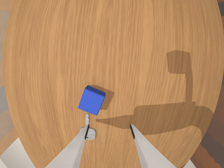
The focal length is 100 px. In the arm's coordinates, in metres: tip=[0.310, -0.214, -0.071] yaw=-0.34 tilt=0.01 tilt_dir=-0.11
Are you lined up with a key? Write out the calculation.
Key: at (91, 130)
Spot straight below the gripper: (109, 120)
Gap right in the image ≈ -0.032 m
Gap up in the image ≈ -0.021 m
Image right, in the arm's axes = (cos(yaw), sin(yaw)) = (cos(-0.34), sin(-0.34)) = (0.943, -0.333)
Image up, in the arm's axes = (-sin(yaw), cos(yaw)) = (0.333, 0.943)
Move = gap right × image right + gap up × image up = -0.032 × (0.943, -0.333) + (-0.021) × (0.333, 0.943) = (-0.037, -0.009) m
New position = tip + move = (0.310, -0.214) + (-0.037, -0.009) = (0.273, -0.223) m
Distance to move = √((-0.037)² + (-0.009)²) = 0.038 m
Lined up (within 0.02 m)? 0.038 ≥ 0.02, so no
